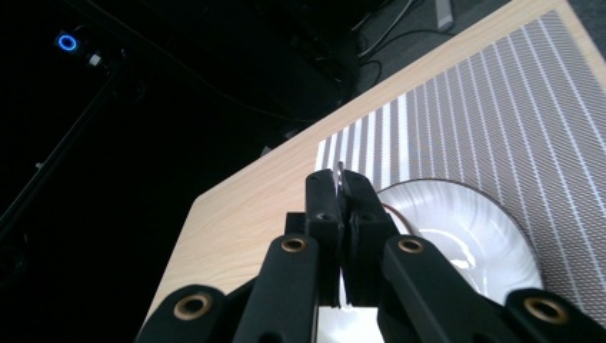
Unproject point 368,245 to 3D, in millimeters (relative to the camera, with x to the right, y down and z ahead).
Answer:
(16, 18, 77)

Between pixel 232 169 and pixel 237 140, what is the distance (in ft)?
0.568

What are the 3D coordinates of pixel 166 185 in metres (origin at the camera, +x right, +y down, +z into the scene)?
(-0.607, 0.061, 1.384)

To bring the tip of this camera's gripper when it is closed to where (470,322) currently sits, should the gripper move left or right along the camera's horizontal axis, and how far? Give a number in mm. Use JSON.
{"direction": "right", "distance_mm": 18}

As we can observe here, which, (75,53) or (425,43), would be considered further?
(425,43)

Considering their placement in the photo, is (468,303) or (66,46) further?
(66,46)

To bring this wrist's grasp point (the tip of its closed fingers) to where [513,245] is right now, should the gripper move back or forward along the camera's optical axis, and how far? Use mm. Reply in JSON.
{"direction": "forward", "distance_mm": 79}

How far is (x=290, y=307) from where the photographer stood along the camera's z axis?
5.3cm

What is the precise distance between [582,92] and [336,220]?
255 mm

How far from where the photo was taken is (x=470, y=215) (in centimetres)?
22.6

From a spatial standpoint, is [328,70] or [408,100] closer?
[408,100]

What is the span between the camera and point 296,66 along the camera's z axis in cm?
161.2

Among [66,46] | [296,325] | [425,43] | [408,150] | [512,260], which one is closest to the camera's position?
[296,325]

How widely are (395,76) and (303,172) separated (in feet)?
0.607

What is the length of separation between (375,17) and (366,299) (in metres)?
2.363

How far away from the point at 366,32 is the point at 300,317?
7.622 ft

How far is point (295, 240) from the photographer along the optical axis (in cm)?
7.2

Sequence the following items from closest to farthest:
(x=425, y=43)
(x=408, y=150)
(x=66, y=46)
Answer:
(x=408, y=150), (x=66, y=46), (x=425, y=43)

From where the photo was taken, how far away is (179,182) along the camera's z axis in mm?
1430

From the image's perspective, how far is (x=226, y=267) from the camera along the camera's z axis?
1.645 feet

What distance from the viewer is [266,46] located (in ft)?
4.995

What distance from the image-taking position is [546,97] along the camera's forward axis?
0.243 meters

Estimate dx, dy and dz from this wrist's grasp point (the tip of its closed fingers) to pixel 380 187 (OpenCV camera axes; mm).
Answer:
(75, 11, 219)

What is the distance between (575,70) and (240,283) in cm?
43.5

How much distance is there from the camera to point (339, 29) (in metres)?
2.005

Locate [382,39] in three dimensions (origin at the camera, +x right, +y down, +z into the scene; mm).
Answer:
(492, -814, 1909)

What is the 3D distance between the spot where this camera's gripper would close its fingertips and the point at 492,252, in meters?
0.162
